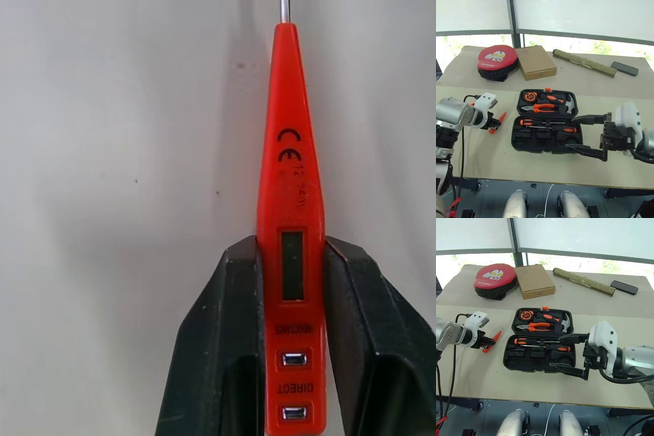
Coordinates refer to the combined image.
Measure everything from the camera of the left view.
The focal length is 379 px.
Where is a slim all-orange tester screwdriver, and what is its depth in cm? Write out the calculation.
Pixel: (289, 191)
Endpoints: (256, 219), (323, 218)
Span in the image = sqrt((323 - 256)**2 + (219 - 218)**2) = 67 px
Physical span ~ 1.6 cm
Depth = focal length * physical span / span in the image = 379 * 1.6 / 67 = 9.1 cm
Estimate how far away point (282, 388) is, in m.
0.094
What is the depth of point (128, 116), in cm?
9.7
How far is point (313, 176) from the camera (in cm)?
9.0
